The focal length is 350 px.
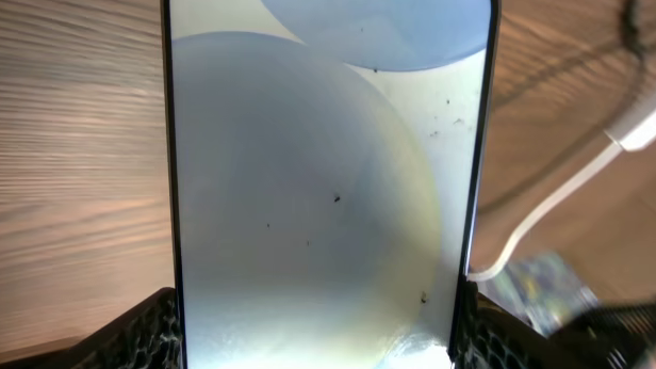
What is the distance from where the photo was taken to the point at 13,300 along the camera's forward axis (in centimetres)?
24.5

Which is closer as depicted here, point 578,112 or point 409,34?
point 409,34

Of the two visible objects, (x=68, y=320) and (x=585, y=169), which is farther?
(x=585, y=169)

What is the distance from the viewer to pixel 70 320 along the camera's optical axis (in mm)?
290

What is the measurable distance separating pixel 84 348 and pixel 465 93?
0.091 meters

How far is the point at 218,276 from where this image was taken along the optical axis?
85 millimetres

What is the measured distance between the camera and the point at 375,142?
78mm

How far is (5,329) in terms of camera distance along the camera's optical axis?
26.5 cm

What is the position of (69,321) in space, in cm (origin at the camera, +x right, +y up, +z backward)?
(-21.9, -11.6, -28.9)

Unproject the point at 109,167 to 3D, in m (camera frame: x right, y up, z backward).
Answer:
(-0.125, 0.009, -0.195)

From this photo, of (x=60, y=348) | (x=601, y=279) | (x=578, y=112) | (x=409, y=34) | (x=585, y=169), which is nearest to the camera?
(x=409, y=34)

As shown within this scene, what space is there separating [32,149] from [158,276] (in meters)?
0.153

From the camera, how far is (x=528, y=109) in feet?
1.034

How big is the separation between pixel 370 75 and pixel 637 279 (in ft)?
3.259

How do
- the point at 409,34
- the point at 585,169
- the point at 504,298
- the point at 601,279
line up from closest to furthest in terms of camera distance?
the point at 409,34, the point at 585,169, the point at 601,279, the point at 504,298

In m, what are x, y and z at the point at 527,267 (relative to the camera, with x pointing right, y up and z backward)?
(0.542, -0.224, -0.937)

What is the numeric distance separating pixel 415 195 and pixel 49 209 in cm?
21.9

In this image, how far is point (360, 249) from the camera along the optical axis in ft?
0.277

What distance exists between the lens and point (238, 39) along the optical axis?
7.2 centimetres

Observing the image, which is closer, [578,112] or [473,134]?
[473,134]

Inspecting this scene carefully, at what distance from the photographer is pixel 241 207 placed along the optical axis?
0.265 feet

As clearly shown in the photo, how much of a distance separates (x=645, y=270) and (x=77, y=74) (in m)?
1.028

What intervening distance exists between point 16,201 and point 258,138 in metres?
0.192
